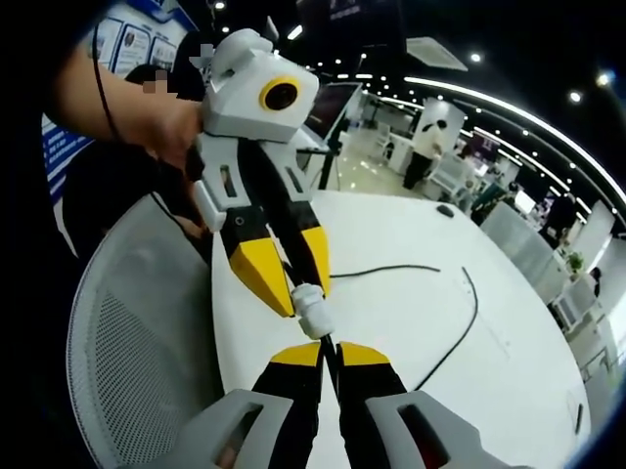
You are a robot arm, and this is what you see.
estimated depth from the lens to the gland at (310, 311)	11.6 centimetres
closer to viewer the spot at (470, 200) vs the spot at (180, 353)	the spot at (180, 353)
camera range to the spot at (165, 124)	12.0 centimetres
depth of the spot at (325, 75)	430.1 centimetres
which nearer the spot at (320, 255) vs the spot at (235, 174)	the spot at (235, 174)
